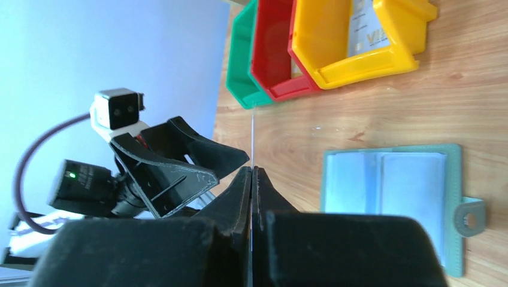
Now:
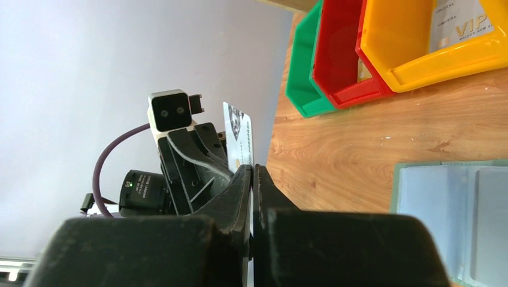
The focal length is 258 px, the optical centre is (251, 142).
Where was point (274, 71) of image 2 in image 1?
[213, 60]
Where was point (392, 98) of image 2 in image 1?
[320, 93]
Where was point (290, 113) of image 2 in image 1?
[231, 103]
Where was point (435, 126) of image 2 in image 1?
[353, 119]
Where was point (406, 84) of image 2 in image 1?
[330, 82]
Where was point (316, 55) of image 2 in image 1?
[253, 51]
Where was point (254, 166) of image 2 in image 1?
on the gripper
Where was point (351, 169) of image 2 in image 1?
[288, 157]
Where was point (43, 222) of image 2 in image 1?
out of view
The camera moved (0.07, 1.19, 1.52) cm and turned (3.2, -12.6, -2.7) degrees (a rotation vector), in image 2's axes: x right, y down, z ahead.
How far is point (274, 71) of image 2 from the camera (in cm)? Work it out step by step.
In image 1: (213, 60)
Lens distortion: small
With the camera's turn undone = (213, 60) rotated by (-3.2, 12.6, 2.7) degrees = (274, 76)
Shift in y = 76 - 71 = 5 px, too small to triangulate
Estimated depth ≈ 86.1 cm
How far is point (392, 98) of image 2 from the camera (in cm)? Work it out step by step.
In image 1: (320, 93)
Lens distortion: small
With the camera's turn undone = (320, 93) rotated by (-3.2, 12.6, 2.7) degrees = (387, 109)
Shift in y = 109 - 98 = 11 px
Pixels from centre = 109 - 142 = -33 px
Depth = (focal length * move down - pixels from centre * move ahead) / shift = (258 * 1.19 - (-33) * 1.52) / 11 = (307.02 - (-50.16)) / 11 = 357.18 / 11 = 32.5 cm
